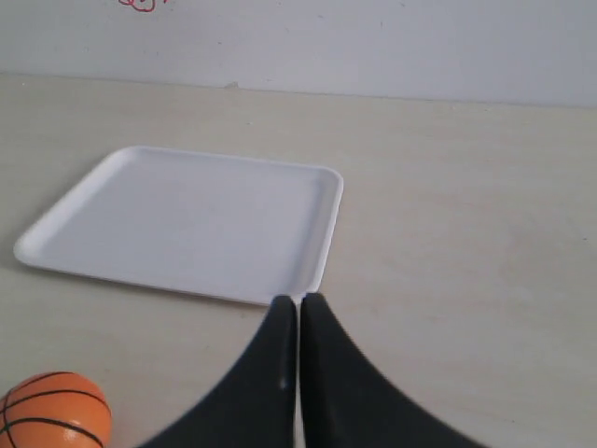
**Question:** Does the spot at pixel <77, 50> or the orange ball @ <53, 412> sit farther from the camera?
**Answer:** The spot at pixel <77, 50>.

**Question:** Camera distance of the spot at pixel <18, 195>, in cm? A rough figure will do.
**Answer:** 46 cm.

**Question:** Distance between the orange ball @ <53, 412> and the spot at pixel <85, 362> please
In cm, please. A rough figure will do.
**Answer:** 7 cm.

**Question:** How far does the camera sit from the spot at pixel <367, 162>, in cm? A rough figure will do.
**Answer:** 51 cm.

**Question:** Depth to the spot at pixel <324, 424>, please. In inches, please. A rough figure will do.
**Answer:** 3 in.

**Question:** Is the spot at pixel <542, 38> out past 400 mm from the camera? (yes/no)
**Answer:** Yes.

